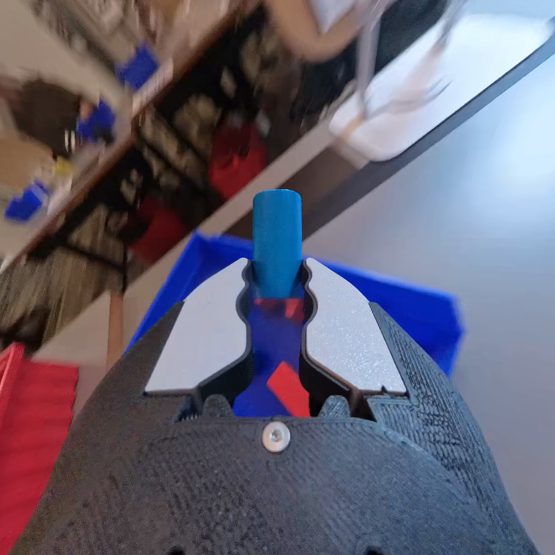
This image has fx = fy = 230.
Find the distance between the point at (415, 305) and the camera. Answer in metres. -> 0.172
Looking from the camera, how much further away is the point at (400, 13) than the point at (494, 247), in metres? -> 1.326
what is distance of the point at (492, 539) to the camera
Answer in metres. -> 0.038
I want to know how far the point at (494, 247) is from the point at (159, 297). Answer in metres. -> 0.368
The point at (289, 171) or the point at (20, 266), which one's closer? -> point at (289, 171)
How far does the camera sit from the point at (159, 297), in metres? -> 0.289
